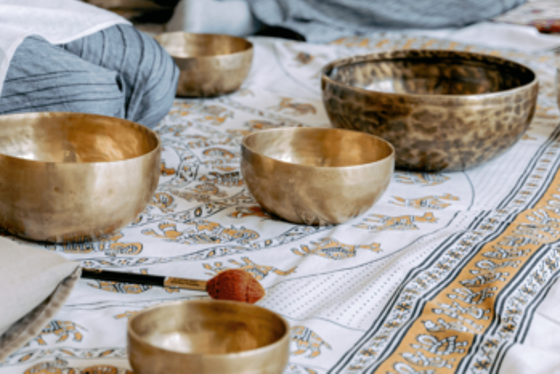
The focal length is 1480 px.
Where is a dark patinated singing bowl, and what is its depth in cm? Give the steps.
Position in the image: (432, 105)
Opposite edges: (321, 93), (533, 114)
Size in the image = sqrt((533 - 321)^2 + (114 - 93)^2) = 213 px
Physical size ≈ 24.5 cm
Distance from the camera = focal length * physical size / size in the image = 1480 * 24.5 / 213 = 170.2 cm
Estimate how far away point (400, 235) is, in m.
1.576
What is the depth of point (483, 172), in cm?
175.1
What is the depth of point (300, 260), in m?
1.517
